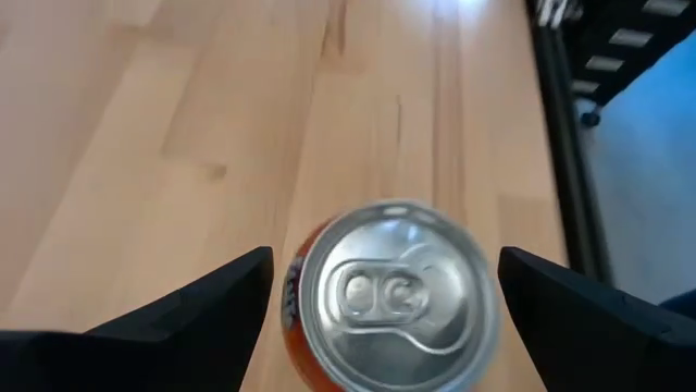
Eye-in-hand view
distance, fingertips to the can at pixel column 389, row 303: 1.9 centimetres
